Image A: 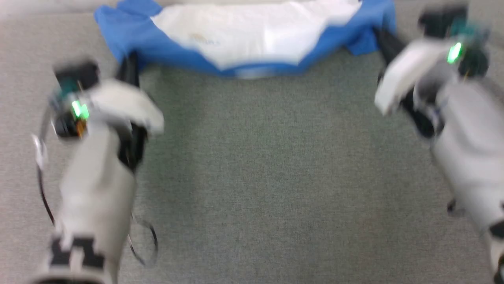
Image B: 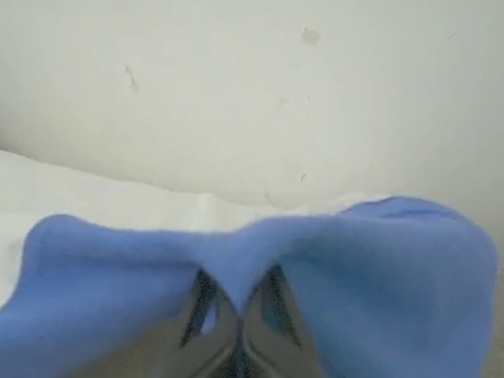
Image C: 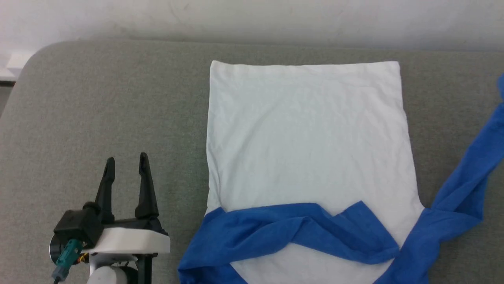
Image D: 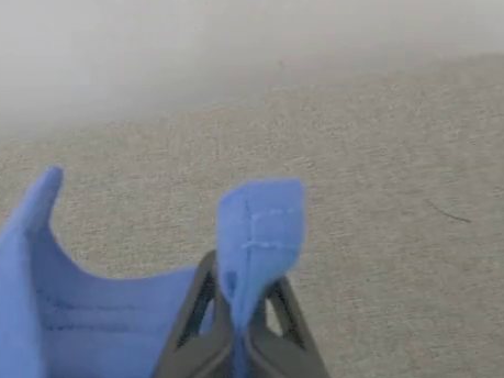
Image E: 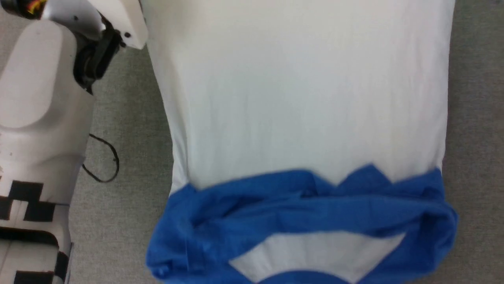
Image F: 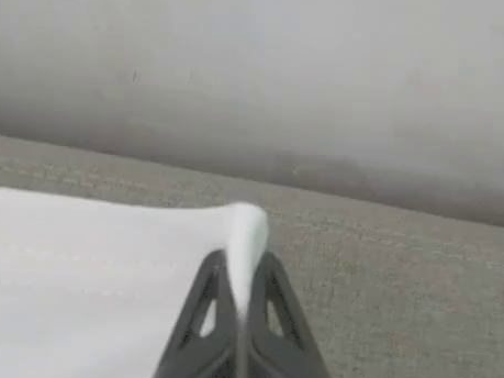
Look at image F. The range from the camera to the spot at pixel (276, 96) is 0.26 meters.
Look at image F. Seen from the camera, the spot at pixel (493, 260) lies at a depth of 0.22 meters.
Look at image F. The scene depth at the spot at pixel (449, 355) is 0.19 meters.
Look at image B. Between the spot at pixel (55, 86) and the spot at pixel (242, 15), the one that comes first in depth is the spot at pixel (242, 15).
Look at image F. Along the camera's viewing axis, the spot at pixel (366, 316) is 0.19 meters out.
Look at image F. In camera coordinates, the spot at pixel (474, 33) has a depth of 0.20 meters.
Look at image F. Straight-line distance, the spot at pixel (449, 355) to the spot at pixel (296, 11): 0.14 meters.
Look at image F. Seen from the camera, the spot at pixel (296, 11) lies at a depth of 0.21 meters.
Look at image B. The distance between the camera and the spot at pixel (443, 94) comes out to 0.31 meters.
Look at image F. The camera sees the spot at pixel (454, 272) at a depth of 0.21 meters.
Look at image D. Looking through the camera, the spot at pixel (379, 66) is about 0.44 meters away.
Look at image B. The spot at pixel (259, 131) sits 0.36 meters from the camera.
